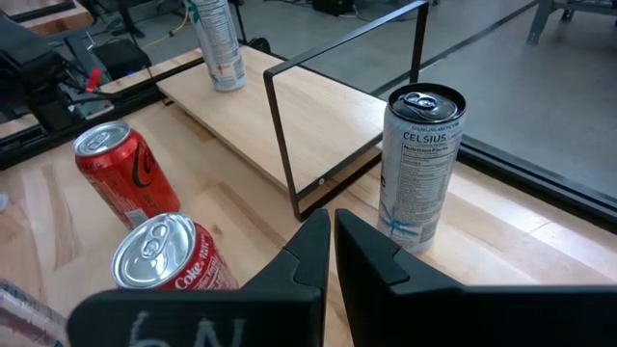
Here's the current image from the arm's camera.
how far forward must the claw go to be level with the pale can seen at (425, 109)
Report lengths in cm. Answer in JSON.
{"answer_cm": 12.3}
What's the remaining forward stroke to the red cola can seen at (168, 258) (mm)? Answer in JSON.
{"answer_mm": 64}
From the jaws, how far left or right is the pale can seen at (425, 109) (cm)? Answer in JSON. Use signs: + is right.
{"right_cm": 7.1}
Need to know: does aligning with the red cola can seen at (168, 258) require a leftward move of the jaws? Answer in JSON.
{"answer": true}
